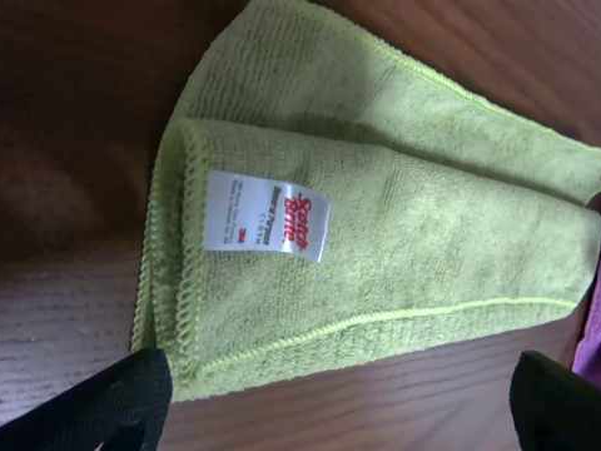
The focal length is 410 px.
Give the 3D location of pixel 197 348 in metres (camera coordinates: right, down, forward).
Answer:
(-0.029, 0.035, 0.119)

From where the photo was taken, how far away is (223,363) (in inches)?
5.01

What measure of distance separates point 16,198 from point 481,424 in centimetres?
30.5

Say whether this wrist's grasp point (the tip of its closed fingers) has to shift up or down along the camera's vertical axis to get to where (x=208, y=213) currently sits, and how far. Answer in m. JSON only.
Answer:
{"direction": "up", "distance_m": 0.037}

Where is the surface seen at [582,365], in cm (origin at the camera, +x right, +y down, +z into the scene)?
(27.1, 13.5, 36.5)

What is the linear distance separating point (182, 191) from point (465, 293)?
0.515 ft

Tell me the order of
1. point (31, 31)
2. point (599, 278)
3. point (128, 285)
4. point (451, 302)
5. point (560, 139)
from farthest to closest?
1. point (599, 278)
2. point (560, 139)
3. point (451, 302)
4. point (128, 285)
5. point (31, 31)

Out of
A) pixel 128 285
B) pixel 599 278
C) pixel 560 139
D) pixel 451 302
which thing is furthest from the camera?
pixel 599 278

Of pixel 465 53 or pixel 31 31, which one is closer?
pixel 31 31

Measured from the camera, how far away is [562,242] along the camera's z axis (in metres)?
0.251

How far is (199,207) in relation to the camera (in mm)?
110

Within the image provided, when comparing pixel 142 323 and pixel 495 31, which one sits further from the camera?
pixel 495 31

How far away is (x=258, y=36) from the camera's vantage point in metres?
0.126

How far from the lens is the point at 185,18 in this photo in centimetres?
12.4

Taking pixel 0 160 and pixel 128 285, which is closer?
pixel 0 160

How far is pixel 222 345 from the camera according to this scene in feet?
0.410

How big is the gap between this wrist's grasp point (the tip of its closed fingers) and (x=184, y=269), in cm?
5.0

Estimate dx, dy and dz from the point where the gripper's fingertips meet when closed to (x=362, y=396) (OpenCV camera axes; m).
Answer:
(0.024, 0.052, 0.108)

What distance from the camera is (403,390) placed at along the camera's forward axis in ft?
0.725

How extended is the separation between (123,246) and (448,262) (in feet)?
0.466

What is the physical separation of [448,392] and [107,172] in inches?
9.03

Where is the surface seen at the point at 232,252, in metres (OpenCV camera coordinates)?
(-0.019, 0.008, 0.119)

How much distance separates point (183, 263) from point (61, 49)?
0.208ft

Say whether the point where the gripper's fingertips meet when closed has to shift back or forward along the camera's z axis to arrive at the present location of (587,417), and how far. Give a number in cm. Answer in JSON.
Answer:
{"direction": "back", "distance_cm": 3.2}

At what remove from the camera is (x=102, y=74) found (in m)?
0.116

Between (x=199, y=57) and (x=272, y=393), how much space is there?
0.131m

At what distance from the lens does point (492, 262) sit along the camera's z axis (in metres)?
0.214
